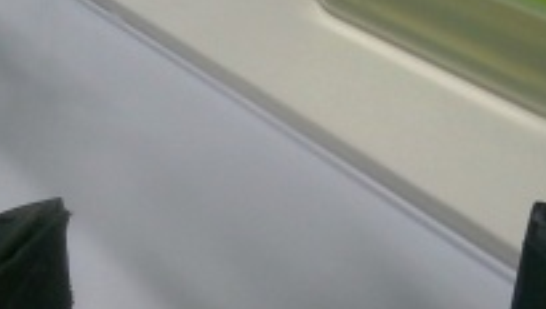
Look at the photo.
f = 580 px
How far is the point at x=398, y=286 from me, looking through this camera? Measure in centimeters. 19.0
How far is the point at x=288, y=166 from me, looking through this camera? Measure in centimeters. 22.4
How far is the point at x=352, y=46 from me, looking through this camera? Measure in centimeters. 24.9
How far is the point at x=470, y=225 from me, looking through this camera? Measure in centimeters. 19.3
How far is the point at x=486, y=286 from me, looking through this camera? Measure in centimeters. 19.0
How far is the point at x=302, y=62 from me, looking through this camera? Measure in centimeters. 24.3
